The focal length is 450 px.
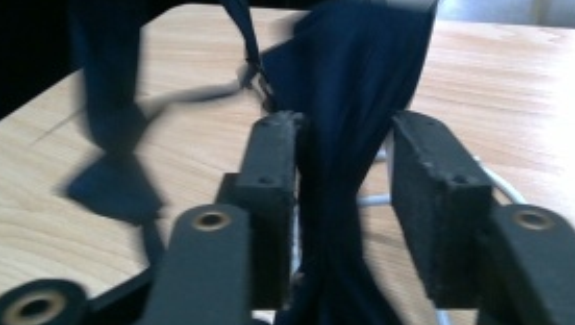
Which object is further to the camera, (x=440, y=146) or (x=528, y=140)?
(x=528, y=140)

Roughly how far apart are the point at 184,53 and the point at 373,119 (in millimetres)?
417

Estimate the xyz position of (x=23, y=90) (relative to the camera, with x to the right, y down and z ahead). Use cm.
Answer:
(-64.2, -17.7, 112.2)

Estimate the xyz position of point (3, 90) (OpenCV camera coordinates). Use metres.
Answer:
(-0.667, -0.171, 1.081)

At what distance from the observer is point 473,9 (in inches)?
71.66

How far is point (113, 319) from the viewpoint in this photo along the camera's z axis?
67mm

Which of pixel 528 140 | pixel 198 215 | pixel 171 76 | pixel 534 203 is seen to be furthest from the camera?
pixel 171 76

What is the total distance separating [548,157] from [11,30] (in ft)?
3.819

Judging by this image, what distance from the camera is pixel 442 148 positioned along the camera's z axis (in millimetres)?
83

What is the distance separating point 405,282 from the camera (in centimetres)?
23.5

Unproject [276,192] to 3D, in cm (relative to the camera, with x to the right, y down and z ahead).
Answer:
(-0.2, 0.5, 7.6)

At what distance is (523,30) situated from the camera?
1.301 ft

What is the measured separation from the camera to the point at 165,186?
12.88 inches

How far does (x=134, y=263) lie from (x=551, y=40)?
1.225 ft

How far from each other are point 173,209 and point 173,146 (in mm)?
70

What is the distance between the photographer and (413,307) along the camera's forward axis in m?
0.224

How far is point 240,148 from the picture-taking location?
1.122ft

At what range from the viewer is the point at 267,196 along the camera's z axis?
2.99 inches

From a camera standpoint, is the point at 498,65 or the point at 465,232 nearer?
the point at 465,232

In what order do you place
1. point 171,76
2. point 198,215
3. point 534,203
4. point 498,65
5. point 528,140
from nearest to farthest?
point 198,215
point 534,203
point 528,140
point 498,65
point 171,76

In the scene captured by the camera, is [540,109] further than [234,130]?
No

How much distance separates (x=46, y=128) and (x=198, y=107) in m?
0.144

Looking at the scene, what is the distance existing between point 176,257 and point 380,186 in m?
0.236
